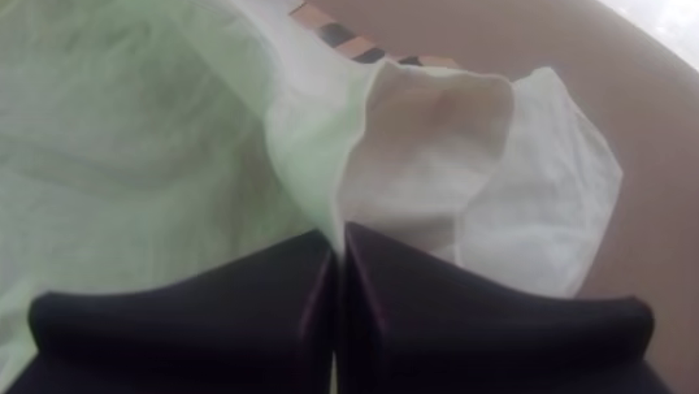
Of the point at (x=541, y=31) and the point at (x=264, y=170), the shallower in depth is the point at (x=264, y=170).
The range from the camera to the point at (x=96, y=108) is 310mm.
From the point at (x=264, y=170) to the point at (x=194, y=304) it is 242mm.
